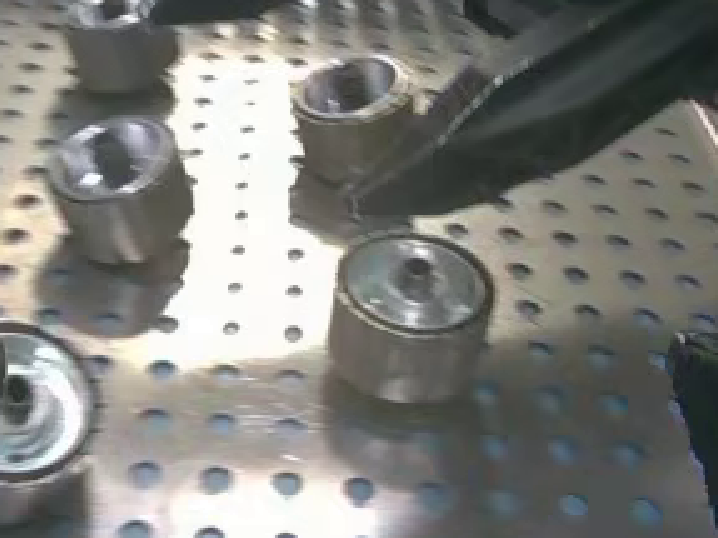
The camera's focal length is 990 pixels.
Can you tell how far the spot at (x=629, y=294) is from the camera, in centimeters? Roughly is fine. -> ~25 cm
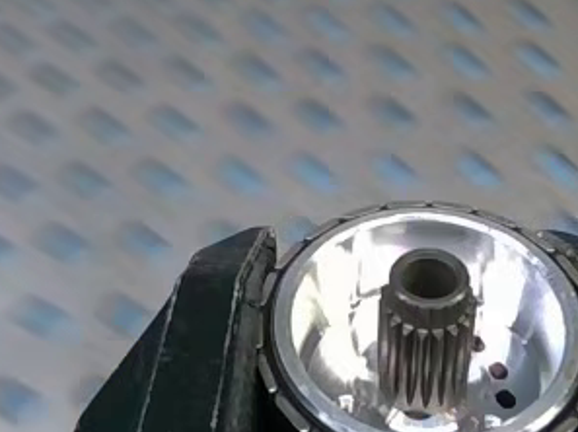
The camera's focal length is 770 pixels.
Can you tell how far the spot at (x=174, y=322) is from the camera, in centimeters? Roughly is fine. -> ~8 cm
